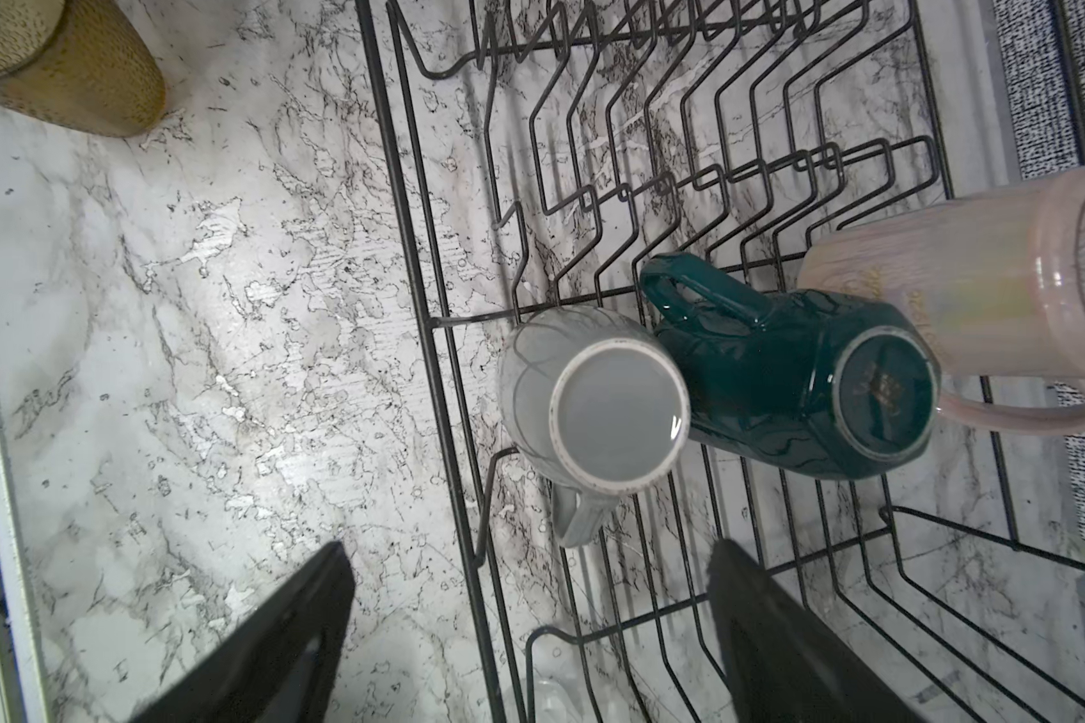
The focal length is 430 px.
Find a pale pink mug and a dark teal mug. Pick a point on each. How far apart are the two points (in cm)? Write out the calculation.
Pale pink mug: at (1021, 270), depth ~ 18.0 cm
Dark teal mug: at (808, 369), depth ~ 16.0 cm
Offset in the image plane ~ 10.9 cm
Depth offset = 18.0 - 16.0 = 2.0 cm
Straight-line distance = sqrt(offset in the image plane**2 + depth offset**2) = sqrt(10.9**2 + 2.0**2) = 11.1 cm
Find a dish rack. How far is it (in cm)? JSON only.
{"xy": [620, 44], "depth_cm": 30.2}
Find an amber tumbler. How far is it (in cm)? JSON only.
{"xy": [66, 57], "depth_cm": 17.3}
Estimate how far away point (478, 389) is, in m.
0.273
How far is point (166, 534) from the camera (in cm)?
23.9
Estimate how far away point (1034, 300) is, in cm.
17.9
